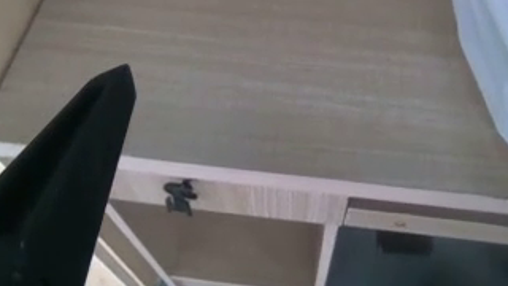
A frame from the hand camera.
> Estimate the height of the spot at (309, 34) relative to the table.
About 0.000m.
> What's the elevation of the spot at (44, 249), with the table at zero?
About 0.293m.
